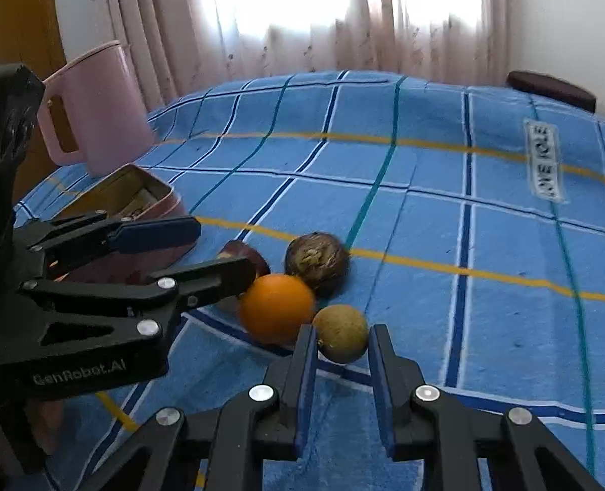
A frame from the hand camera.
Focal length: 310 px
Is an orange visible?
Answer:
yes
Find a small brown fruit. Give the pixel, then the depth in inches.
Answer:
column 340, row 333, 4.7 in
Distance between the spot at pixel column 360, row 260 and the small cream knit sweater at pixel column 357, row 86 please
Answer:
not in view
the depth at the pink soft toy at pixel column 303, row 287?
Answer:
not visible
Give a pixel on a blue cloth, and its distance along the optical axis in inches.
Answer:
column 488, row 260, 6.5 in
